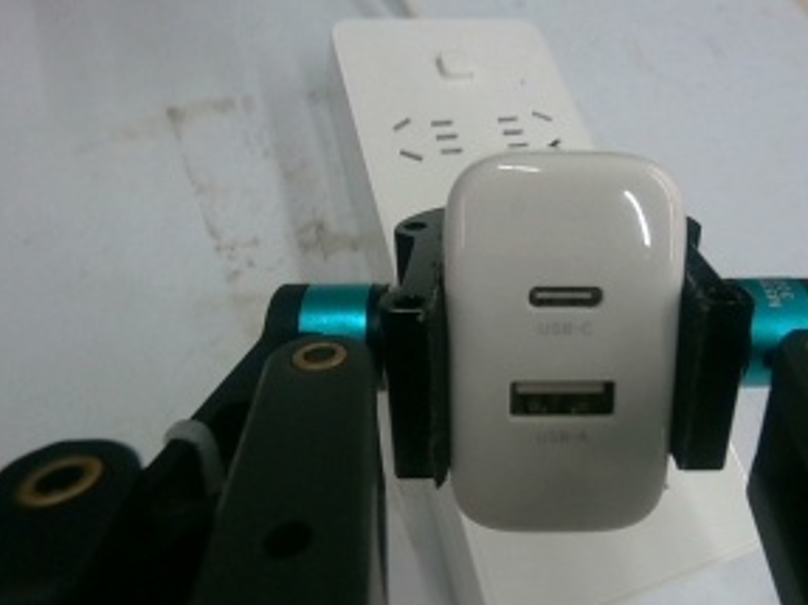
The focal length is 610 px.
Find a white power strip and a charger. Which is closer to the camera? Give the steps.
White power strip: at (454, 91), depth ≈ 22.6 cm
Charger: at (564, 226), depth ≈ 9.0 cm
Depths: 9.0 < 22.6
Closer to the camera: charger
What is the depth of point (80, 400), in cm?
17.2
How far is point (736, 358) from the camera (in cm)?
8.6
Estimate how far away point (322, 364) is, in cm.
7.5
